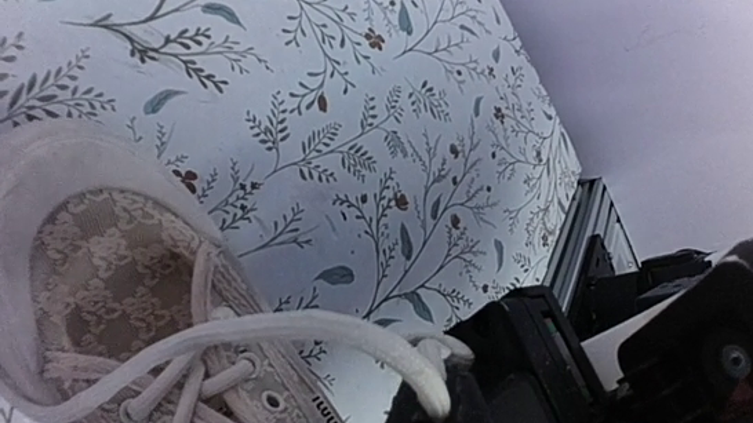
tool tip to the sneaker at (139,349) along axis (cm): 1.6
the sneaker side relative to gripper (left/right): left
